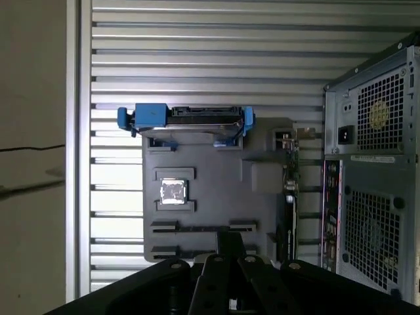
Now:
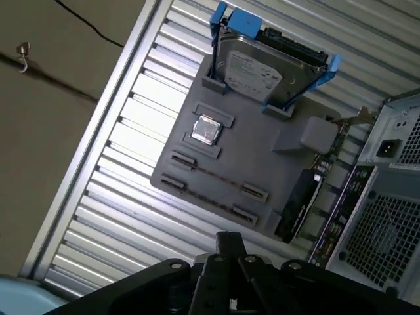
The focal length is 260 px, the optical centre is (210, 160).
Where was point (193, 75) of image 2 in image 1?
[141, 145]
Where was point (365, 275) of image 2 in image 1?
[369, 277]
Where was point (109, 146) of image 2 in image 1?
[94, 242]
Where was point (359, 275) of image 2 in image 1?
[366, 278]
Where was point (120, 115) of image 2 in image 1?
[91, 210]
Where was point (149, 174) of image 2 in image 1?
[141, 251]
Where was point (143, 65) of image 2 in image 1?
[91, 156]
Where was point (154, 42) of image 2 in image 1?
[91, 130]
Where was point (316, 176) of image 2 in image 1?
[289, 198]
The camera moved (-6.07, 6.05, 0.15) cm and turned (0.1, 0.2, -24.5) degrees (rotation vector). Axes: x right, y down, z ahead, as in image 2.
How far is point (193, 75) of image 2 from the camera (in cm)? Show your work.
Same point in image 1: (141, 145)
Lens distortion: small
With the camera's turn undone = (141, 145) rotated by (-0.1, -0.2, 24.5) degrees = (152, 118)
Shift in y = 118 − 75 = 43 px
Pixels from centre = 118 − 160 = -42 px
Depth = (focal length × move down − pixels from centre × move ahead) ÷ shift = (260 × 6.05 − (-42) × 0.15) ÷ 43 = (1573 − (-6.3)) ÷ 43 = 1579.3 ÷ 43 = 36.7 cm
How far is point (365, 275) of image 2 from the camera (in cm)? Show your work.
Same point in image 1: (369, 277)
Lens distortion: small
With the camera's turn undone = (369, 277) rotated by (-0.1, -0.2, 24.5) degrees = (305, 333)
Shift in x = 305 − 365 = -60 px
Pixels from centre = 305 − 210 = 95 px
Depth = (focal length × move right − pixels from centre × move ahead) ÷ shift = (260 × (-6.07) − 95 × 0.15) ÷ (-60) = (-1578.2 − 14.25) ÷ (-60) = -1592.45 ÷ (-60) = 26.5 cm
